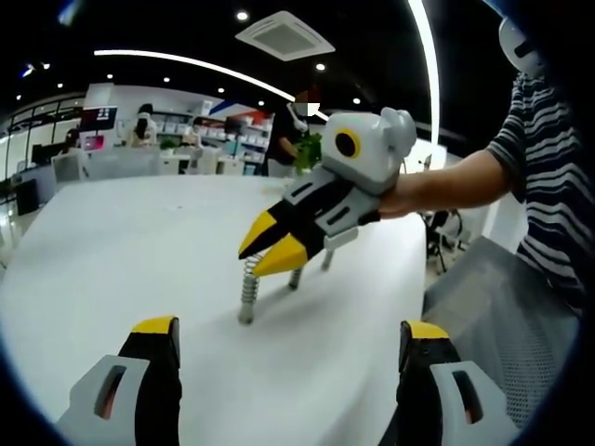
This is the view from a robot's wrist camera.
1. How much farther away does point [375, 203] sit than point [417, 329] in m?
0.091 m
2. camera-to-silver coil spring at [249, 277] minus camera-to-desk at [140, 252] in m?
-0.081 m
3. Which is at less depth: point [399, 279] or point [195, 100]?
Point [399, 279]
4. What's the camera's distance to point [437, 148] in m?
3.534 m
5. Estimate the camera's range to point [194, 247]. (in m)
0.316 m
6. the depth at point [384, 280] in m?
0.349 m
